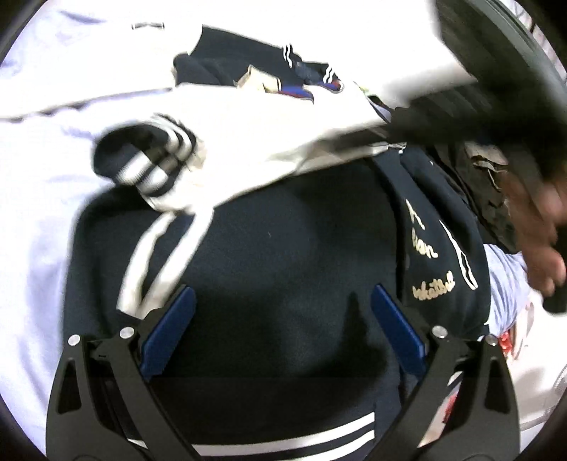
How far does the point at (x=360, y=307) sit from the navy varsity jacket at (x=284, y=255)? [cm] Roughly 6.3 centimeters.
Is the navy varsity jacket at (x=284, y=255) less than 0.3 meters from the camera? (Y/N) Y.
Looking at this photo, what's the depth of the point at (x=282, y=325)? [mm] Roughly 112 millimeters.
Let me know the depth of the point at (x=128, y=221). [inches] Roughly 4.2 inches.
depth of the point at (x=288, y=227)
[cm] Roughly 14.6 centimeters.
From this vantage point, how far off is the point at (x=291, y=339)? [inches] Roughly 4.3 inches.
